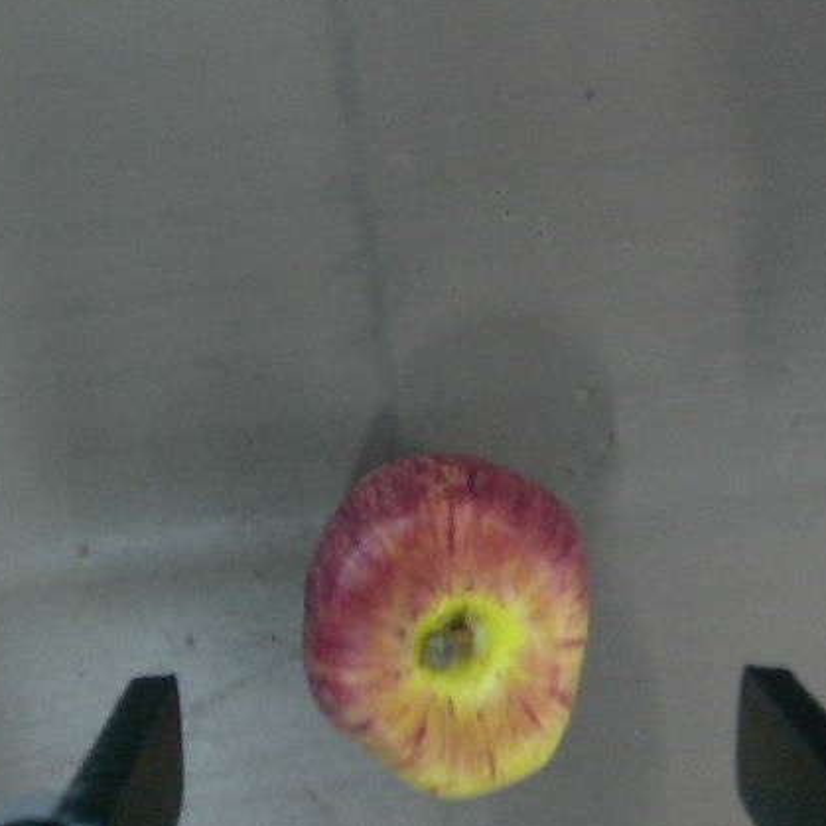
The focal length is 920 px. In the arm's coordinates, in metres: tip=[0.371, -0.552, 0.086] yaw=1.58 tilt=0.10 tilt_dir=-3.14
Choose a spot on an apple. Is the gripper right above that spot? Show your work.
Apple: pixel (446, 590)
Going straight down, the gripper lands at: (447, 658)
Offset right in the picture ≈ 0.000 m
Offset up in the picture ≈ 0.013 m
Picture right, in the arm's axes = (cos(yaw), sin(yaw)) = (cos(1.58), sin(1.58)) = (-0.009, 1.000)
Picture up, in the arm's axes = (-sin(yaw), cos(yaw)) = (-1.000, -0.009)
Move = offset right × picture right + offset up × picture up = 0.000 × (-0.009, 1.000) + 0.013 × (-1.000, -0.009) = (-0.013, 0.000) m
New position = tip + move = (0.371, -0.552) + (-0.013, 0.000) = (0.358, -0.552) m
Distance to move = √((-0.013)² + 0.000²) = 0.013 m
Lined up (within 0.02 m)? 0.013 < 0.02, so yes
